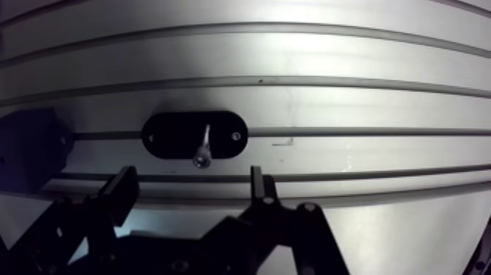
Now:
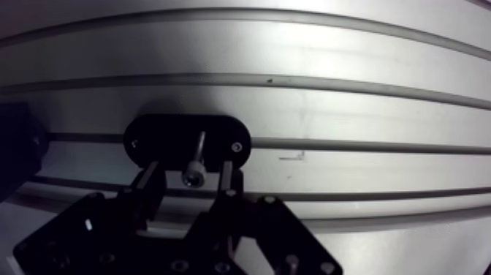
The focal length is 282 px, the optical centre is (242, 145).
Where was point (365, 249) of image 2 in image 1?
[355, 223]
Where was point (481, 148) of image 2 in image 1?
[457, 129]
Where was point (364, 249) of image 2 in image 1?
[354, 223]
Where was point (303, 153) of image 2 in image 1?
[292, 139]
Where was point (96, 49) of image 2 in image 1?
[114, 61]
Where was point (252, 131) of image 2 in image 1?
[248, 123]
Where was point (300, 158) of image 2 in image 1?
[290, 143]
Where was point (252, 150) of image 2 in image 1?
[249, 138]
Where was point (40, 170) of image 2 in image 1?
[65, 167]
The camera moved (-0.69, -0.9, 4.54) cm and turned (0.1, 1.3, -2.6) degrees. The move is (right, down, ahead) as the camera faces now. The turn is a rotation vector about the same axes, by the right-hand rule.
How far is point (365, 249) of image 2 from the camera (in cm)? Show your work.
Same point in image 1: (355, 223)
Lens distortion: too large to triangulate
Estimated depth: about 24.9 cm
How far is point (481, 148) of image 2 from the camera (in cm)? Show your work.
Same point in image 1: (457, 129)
Lens distortion: too large to triangulate
Estimated depth: about 22.3 cm
